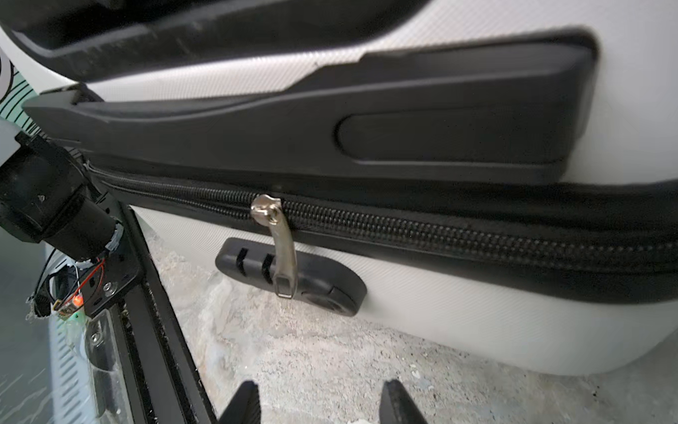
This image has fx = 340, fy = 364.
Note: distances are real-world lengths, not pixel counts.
Q: Report the point-to-point distance between the spot at (149, 176) and the spot at (424, 299). Reply in plain English.
A: 13.9 cm or so.
Q: Less than 30 cm from the camera: is that where the spot at (424, 299) is?
A: Yes
Q: Length of the straight line joining the spot at (420, 283) and the spot at (259, 22)? Reply in plain English.
A: About 10.0 cm apart.
Q: Which one is less deep in the scene, the spot at (149, 176) or the spot at (652, 216)? Reply in plain English.
A: the spot at (652, 216)
Q: Which of the spot at (158, 408) and the spot at (420, 283) is at the greater distance from the camera? Reply in plain English.
A: The more distant is the spot at (158, 408).
Q: What depth does the camera see the spot at (372, 29) at? Reply in plain English.
A: Depth: 7.5 cm.
Q: What is the distance between the camera and the spot at (259, 22)? Reply in plain English.
A: Close to 8.2 cm.
